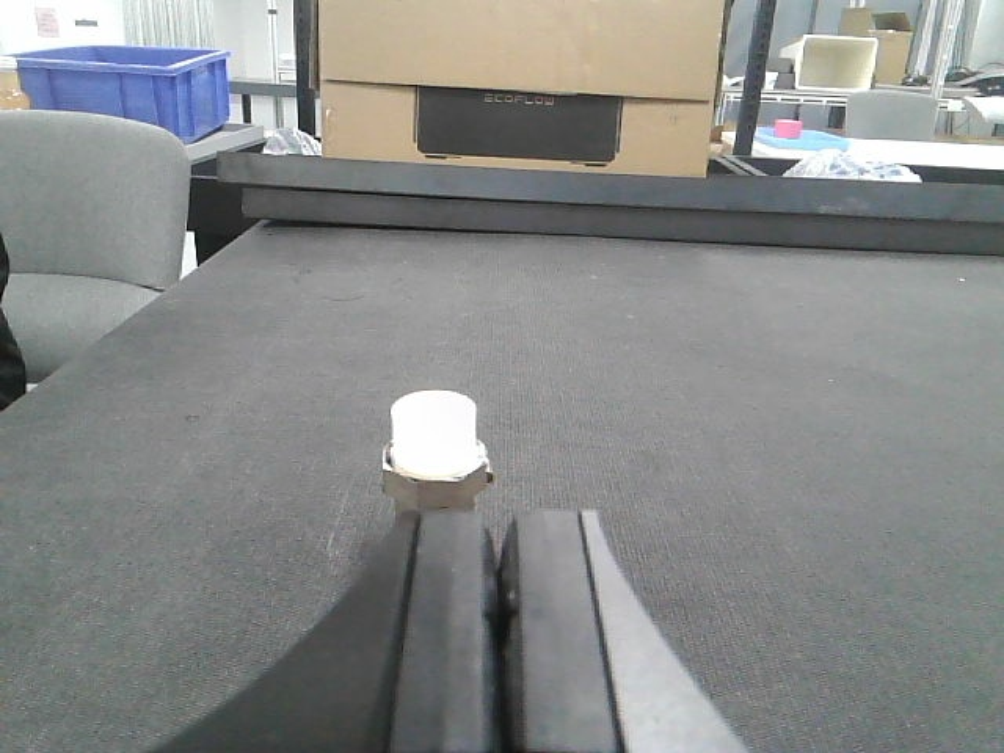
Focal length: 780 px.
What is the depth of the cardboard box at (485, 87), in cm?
91.5
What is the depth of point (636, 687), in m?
0.073
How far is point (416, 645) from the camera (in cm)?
7.7
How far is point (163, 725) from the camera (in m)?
0.272
